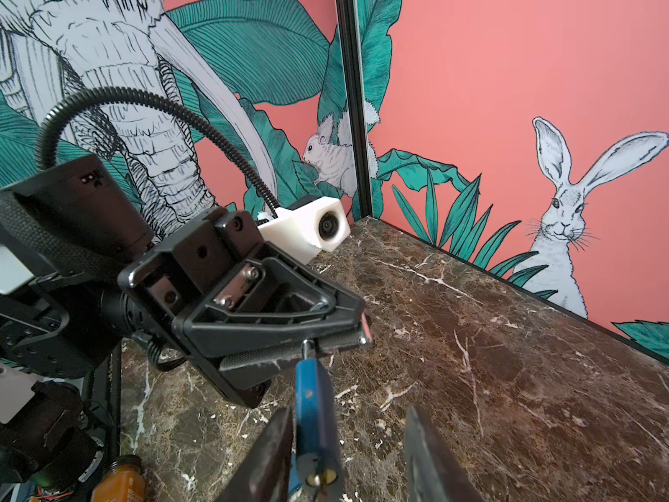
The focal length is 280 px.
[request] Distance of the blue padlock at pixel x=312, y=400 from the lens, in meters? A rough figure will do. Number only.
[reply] 0.10
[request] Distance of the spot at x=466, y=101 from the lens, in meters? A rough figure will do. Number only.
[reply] 0.54
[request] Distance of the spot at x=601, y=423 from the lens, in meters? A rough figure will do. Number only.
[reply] 0.34
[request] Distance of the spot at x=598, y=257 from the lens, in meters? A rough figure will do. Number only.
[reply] 0.44
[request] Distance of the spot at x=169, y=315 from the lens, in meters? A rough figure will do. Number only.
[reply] 0.14
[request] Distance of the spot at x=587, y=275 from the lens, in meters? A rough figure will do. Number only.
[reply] 0.47
